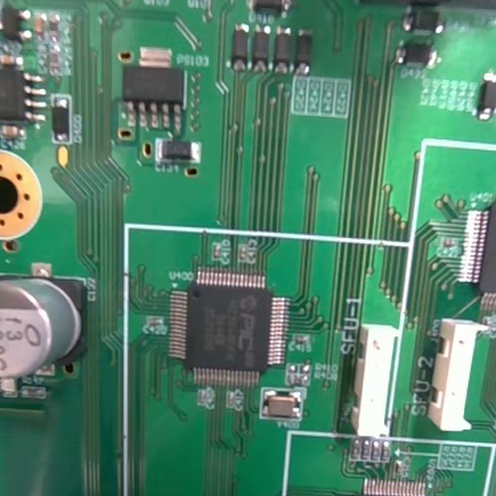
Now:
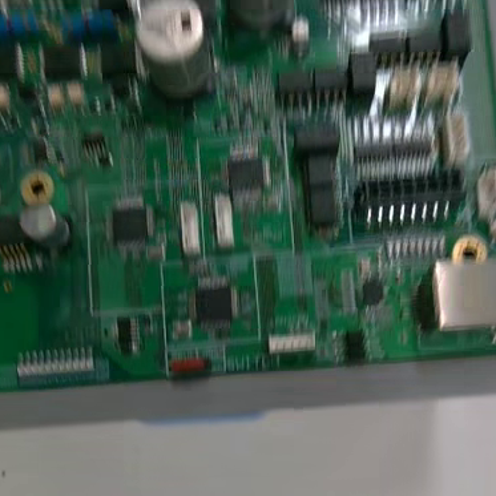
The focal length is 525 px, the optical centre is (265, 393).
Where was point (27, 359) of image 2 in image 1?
out of view
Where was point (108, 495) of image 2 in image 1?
hidden
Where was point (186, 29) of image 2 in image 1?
out of view
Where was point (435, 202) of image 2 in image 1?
out of view
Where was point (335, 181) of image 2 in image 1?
out of view
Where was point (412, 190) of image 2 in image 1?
out of view
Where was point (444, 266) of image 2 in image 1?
out of view
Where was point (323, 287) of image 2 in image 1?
out of view
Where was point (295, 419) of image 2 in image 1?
hidden
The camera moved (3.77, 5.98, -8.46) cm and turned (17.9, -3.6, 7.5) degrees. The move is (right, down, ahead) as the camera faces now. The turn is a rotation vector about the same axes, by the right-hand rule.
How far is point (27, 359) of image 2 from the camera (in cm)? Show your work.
Match in image 1: out of view, so can't triangulate
Depth by eye ≈ 14.5 cm
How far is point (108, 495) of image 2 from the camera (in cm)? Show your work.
Match in image 1: hidden, so can't triangulate
Depth by eye ≈ 28.9 cm
